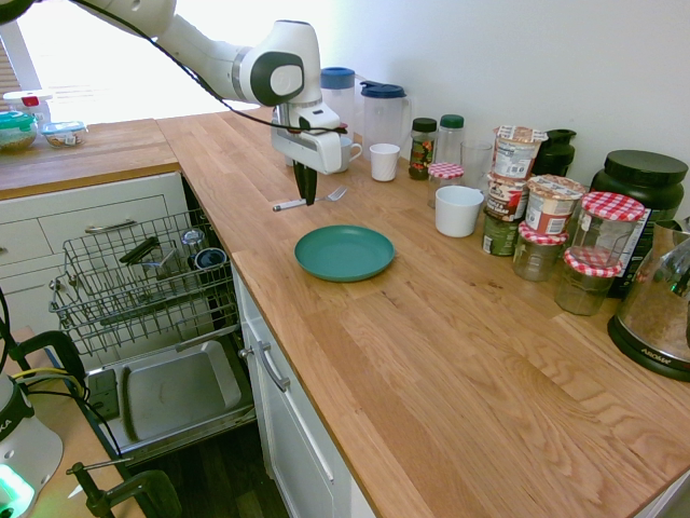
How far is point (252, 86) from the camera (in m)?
0.670
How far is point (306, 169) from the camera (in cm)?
85.4
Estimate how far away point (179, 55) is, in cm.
66.7
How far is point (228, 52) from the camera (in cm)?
69.4
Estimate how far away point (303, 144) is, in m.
0.818
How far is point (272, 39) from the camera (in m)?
0.682
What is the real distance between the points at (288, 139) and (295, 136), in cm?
3.0
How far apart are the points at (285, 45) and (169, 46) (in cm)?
17.8
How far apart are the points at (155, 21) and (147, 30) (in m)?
0.019
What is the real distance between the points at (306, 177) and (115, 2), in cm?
44.4
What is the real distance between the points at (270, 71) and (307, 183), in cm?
25.6
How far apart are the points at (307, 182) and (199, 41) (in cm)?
31.4
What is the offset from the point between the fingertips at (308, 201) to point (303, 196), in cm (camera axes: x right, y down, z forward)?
-1.1, -0.8, -1.0
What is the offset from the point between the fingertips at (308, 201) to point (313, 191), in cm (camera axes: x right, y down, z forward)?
1.1, -1.8, -2.2
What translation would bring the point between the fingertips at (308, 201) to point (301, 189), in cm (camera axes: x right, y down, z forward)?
-1.5, -2.3, -1.7
